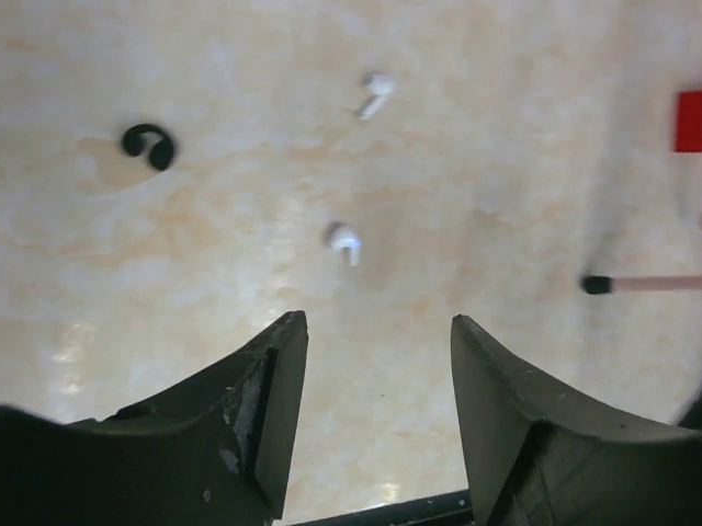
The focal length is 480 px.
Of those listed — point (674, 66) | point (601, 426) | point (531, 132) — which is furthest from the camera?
point (674, 66)

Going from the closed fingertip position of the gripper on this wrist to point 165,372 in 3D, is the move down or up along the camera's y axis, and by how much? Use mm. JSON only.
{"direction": "down", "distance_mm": 47}

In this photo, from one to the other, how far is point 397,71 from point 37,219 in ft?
0.77

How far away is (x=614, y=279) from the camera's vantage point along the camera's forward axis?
0.46 meters

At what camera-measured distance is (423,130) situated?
346mm

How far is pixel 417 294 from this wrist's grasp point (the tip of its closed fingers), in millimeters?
230

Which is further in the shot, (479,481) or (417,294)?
(417,294)

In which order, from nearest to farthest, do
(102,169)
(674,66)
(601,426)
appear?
(601,426) → (102,169) → (674,66)

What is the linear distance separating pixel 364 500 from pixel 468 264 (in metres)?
0.21

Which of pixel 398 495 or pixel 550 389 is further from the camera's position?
pixel 398 495

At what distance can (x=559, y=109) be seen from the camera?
1.349 feet

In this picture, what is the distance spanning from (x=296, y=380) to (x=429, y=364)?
0.920 feet

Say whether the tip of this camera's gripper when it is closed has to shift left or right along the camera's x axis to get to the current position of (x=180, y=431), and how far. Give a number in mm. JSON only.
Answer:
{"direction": "left", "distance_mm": 28}

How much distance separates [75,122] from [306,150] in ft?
0.42

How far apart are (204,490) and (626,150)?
529mm

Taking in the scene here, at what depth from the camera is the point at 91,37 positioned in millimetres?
240

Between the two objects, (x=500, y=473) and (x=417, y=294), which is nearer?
(x=500, y=473)

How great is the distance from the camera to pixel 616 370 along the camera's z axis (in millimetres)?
546

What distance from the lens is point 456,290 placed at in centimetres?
39.4

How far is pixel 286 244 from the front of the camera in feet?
1.02

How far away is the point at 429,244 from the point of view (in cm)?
37.0

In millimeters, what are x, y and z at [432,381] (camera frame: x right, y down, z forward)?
(70, 102, 402)

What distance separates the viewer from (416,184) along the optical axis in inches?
13.87

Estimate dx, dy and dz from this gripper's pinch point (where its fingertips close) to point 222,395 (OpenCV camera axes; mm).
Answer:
(-30, 4, -65)

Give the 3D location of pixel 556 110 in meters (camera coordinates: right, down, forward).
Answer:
(0.182, -0.135, 0.409)

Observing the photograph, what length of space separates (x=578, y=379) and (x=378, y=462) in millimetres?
260

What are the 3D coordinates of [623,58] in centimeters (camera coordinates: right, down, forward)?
(26.3, -19.7, 44.0)
